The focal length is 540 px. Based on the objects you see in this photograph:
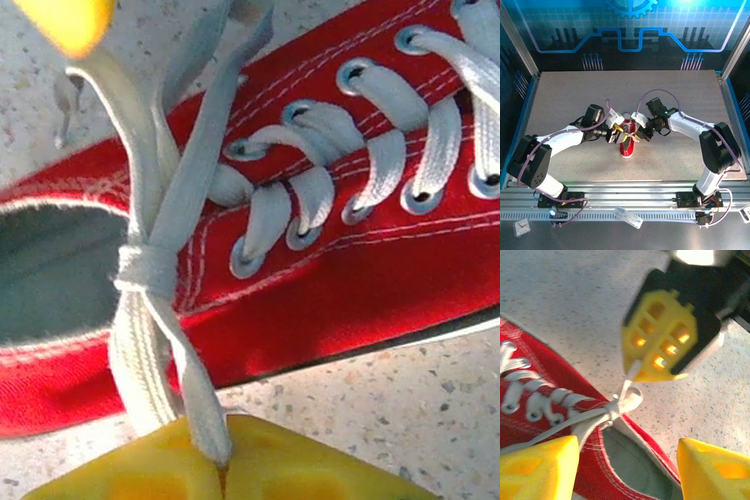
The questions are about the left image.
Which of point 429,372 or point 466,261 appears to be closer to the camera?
point 466,261

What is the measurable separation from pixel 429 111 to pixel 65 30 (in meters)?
0.08

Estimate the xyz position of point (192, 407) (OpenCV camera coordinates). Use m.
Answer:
(-0.008, 0.023, 0.079)

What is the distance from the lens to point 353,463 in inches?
2.88

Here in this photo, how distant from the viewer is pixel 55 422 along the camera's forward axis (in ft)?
0.44

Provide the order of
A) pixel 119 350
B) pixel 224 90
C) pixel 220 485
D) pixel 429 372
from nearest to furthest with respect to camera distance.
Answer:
1. pixel 220 485
2. pixel 119 350
3. pixel 224 90
4. pixel 429 372

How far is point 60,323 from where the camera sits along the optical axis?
121mm

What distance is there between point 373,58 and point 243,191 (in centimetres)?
4.5

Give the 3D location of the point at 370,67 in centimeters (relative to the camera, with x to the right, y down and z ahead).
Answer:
(2.7, -4.1, 12.1)

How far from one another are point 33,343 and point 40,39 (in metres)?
0.12

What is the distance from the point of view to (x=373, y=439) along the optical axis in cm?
15.3

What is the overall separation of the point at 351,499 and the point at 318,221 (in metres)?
0.06

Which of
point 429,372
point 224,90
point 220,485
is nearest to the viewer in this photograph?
point 220,485

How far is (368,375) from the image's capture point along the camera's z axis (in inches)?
6.13

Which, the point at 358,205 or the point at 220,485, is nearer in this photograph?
the point at 220,485

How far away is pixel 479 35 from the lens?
4.71 inches

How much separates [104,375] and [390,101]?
88 mm

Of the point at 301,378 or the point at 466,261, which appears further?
the point at 301,378

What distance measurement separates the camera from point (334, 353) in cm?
13.0

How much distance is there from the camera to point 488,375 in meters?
0.15

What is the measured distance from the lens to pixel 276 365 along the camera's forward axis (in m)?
0.13

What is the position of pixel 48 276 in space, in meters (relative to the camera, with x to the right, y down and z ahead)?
(-0.047, 0.006, 0.124)

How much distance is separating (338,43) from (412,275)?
57 millimetres
